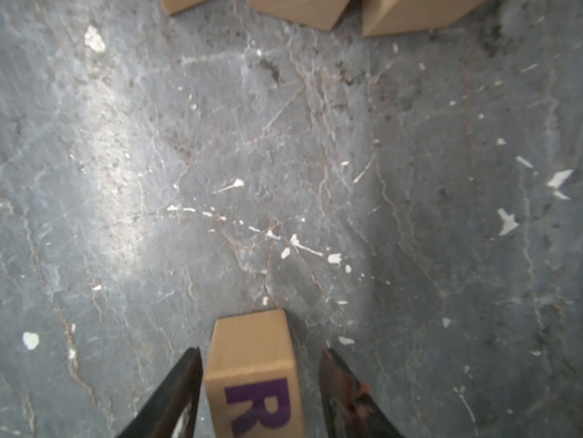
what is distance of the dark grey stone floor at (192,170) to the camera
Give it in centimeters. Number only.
8.8
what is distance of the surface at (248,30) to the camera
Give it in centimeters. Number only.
8.2
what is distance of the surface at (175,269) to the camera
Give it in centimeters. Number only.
9.4
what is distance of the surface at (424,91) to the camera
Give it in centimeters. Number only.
9.5
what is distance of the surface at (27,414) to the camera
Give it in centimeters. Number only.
9.7
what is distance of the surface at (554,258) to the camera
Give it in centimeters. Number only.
11.7
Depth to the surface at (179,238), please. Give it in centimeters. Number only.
9.2
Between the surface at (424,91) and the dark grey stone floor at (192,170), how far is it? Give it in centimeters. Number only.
8.9
